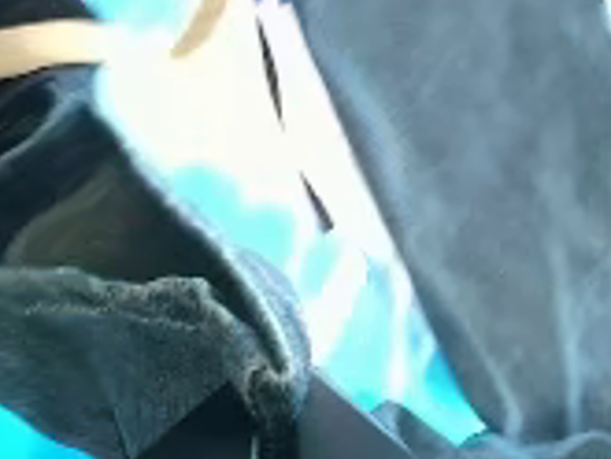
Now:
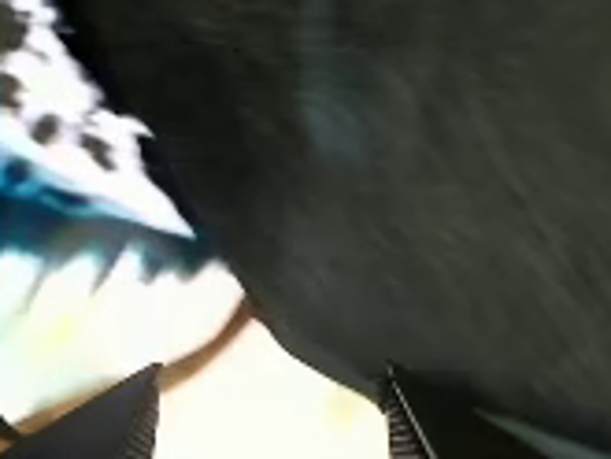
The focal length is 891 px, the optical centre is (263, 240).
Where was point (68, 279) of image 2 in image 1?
[240, 3]
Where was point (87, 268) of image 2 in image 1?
out of view
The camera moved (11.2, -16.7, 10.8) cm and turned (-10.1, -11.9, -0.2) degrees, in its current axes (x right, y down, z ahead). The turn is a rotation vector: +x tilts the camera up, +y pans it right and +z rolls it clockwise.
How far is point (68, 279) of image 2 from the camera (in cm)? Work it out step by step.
In image 1: (240, 3)
Lens distortion: small
Without the rotation = (240, 3) rotated by (10.1, 11.9, 0.2) degrees = (433, -182)
Shift in y = -182 - 279 = -461 px
Pixels from centre = -182 - 240 = -422 px
Depth = (focal length * move down - pixels from centre * move ahead) / shift = (891 * (-16.7) - (-422) * 10.8) / (-461) = (-14879.7 - (-4557.6)) / (-461) = -10322.1 / (-461) = 22.4 cm
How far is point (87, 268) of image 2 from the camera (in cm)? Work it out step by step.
In image 1: out of view, so can't triangulate
Depth by eye ~ 22.5 cm
